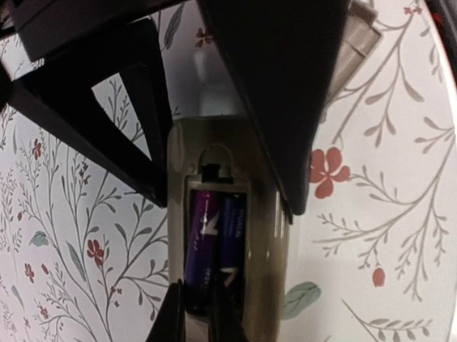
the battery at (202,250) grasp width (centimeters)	1.0
